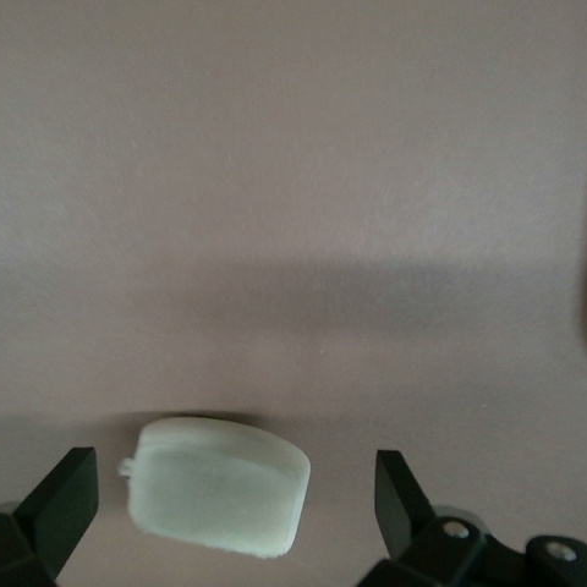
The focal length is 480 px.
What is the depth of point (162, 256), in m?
0.190
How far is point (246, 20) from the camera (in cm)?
18.7
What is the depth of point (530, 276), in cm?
21.5
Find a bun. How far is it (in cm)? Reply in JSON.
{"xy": [221, 487], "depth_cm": 18.0}
